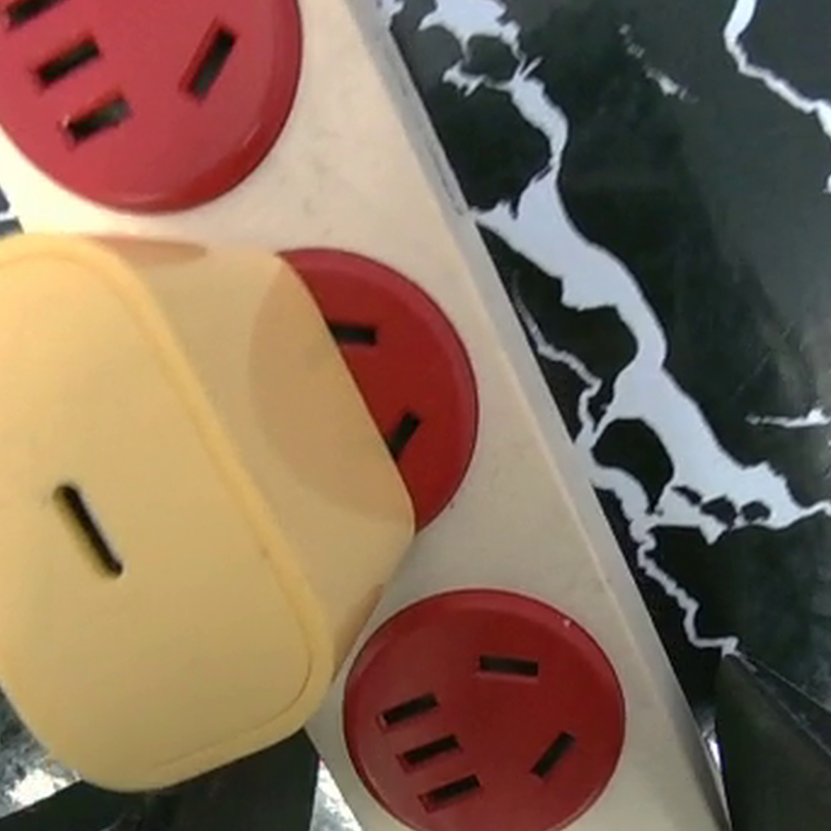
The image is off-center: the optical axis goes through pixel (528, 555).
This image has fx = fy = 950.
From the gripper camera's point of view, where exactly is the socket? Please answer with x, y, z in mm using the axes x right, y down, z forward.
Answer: [4, 31, 121]
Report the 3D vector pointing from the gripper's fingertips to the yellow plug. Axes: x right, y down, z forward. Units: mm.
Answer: [-29, -23, -80]
